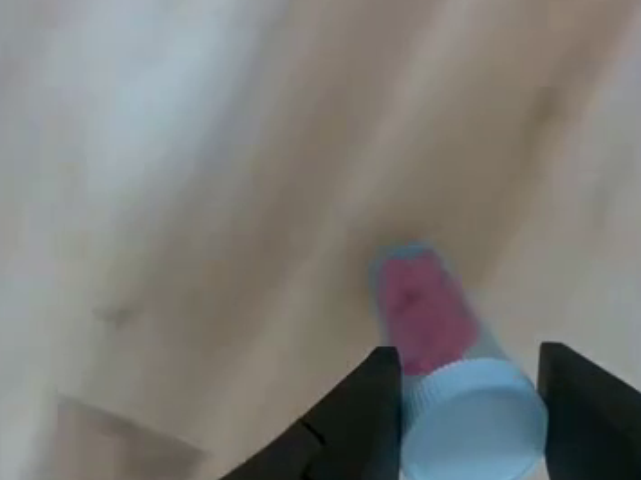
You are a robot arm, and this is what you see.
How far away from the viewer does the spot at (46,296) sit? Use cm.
14.7cm

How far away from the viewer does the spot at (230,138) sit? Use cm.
14.3cm

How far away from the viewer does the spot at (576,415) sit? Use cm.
7.7cm

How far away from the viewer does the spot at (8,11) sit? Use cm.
13.7cm

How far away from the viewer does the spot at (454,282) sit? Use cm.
13.4cm

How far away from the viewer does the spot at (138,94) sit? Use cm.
14.0cm

